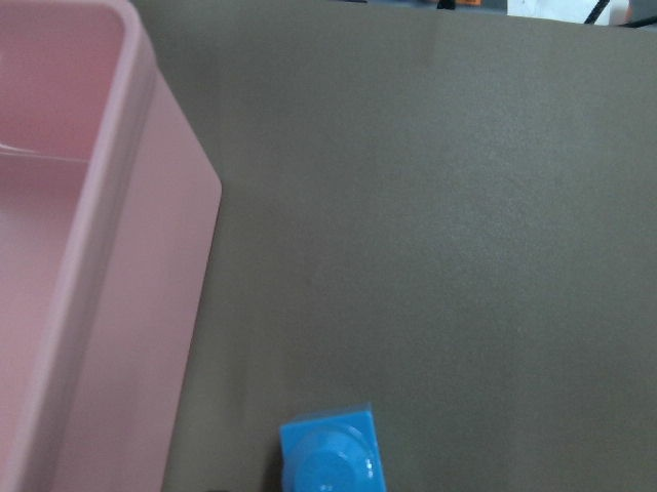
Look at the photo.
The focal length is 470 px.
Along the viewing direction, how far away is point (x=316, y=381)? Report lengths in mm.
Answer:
196
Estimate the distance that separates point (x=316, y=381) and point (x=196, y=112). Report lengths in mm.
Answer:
141
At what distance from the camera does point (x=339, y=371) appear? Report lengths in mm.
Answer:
197
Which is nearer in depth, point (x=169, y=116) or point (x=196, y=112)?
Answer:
point (x=169, y=116)
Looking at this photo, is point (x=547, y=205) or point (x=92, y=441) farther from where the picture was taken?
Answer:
point (x=547, y=205)
